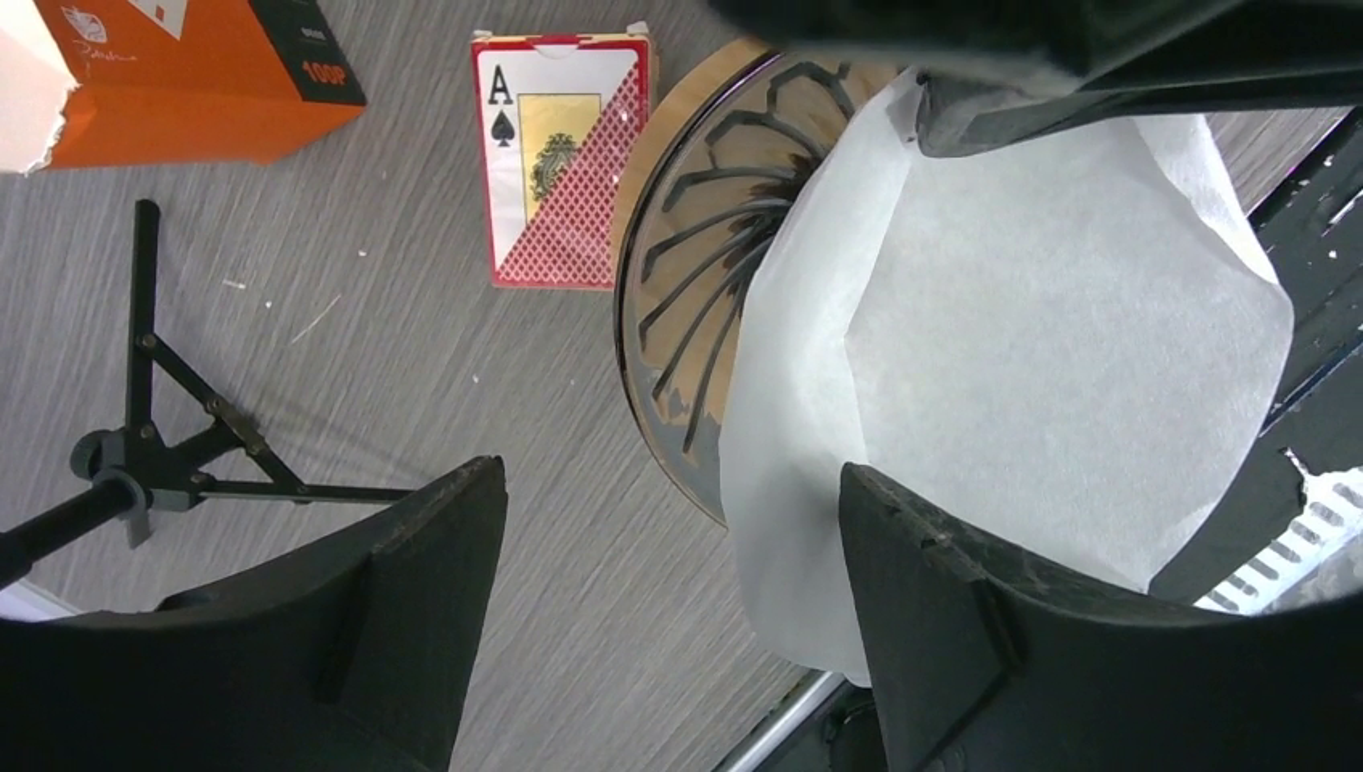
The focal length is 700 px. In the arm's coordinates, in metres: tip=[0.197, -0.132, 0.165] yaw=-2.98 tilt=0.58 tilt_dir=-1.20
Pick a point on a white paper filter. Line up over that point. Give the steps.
White paper filter: pixel (1015, 336)
Going straight down, the gripper lands at: (669, 473)
Error right in the picture ≈ 0.066 m
Error up in the picture ≈ 0.033 m
Picture right, in the arm's axes = (cos(yaw), sin(yaw)) = (cos(-2.98), sin(-2.98)) = (-0.987, -0.161)
Picture up, in the arm's axes = (-sin(yaw), cos(yaw)) = (0.161, -0.987)
Move = error right × picture right + error up × picture up = 0.066 × (-0.987, -0.161) + 0.033 × (0.161, -0.987) = (-0.060, -0.043) m
Goal = tip + move = (0.197, -0.132) + (-0.060, -0.043) = (0.137, -0.175) m
Length of the move = √((-0.060)² + (-0.043)²) = 0.074 m
Already lined up (within 0.02 m)? 0.074 ≥ 0.02, so no
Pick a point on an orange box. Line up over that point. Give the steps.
Orange box: pixel (143, 81)
Going straight down, the gripper lands at: (669, 473)
Error right in the picture ≈ -0.144 m
Error up in the picture ≈ 0.084 m
Picture right, in the arm's axes = (cos(yaw), sin(yaw)) = (cos(-2.98), sin(-2.98)) = (-0.987, -0.161)
Picture up, in the arm's axes = (-sin(yaw), cos(yaw)) = (0.161, -0.987)
Move = error right × picture right + error up × picture up = -0.144 × (-0.987, -0.161) + 0.084 × (0.161, -0.987) = (0.156, -0.060) m
Goal = tip + move = (0.197, -0.132) + (0.156, -0.060) = (0.353, -0.192) m
Length of the move = √(0.156² + (-0.060)²) = 0.167 m
Already lined up (within 0.02 m)? 0.167 ≥ 0.02, so no
